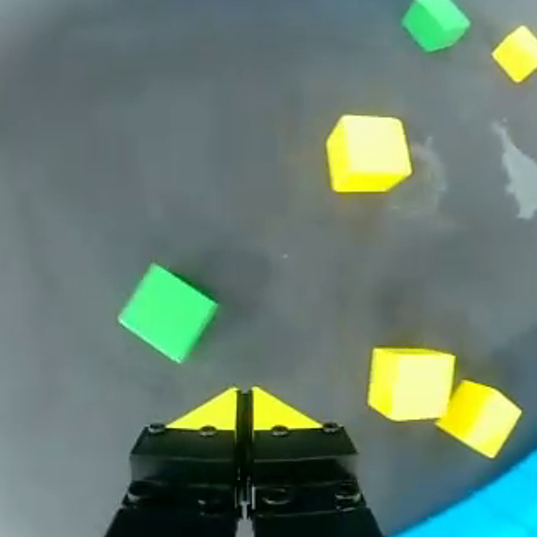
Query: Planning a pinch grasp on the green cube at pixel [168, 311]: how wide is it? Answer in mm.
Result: It's about 32 mm across.
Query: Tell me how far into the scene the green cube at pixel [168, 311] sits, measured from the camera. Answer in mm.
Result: Around 144 mm.
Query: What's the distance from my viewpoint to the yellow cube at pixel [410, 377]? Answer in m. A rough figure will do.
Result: It's 0.15 m away.
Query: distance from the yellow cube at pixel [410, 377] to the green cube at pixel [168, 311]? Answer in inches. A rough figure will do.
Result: I'd say 4 in.
